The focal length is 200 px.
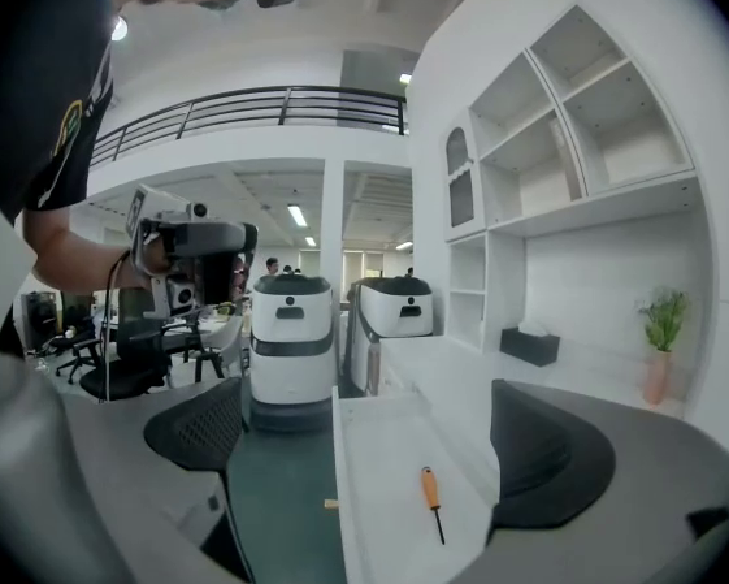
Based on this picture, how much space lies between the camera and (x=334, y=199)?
187.8cm

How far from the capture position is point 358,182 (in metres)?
2.486

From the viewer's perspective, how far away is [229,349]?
103.5 cm

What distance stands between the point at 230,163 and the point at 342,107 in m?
1.538

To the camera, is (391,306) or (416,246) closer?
(391,306)

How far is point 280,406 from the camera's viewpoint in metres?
1.106

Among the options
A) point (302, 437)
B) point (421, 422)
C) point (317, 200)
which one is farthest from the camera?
point (317, 200)

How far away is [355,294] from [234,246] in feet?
4.512

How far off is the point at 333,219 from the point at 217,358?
5.085 feet

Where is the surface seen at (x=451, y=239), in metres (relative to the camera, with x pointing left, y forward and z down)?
(-0.441, 0.930, -0.262)

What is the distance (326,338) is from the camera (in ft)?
4.071

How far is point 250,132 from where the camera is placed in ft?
5.283

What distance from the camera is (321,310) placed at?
1.223 meters

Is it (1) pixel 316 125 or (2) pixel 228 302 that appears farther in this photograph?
(1) pixel 316 125

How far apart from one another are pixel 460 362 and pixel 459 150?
970mm

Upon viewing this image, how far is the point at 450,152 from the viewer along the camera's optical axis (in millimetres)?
861

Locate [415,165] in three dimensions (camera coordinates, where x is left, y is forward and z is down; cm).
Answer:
(-56.5, 193.1, -140.6)
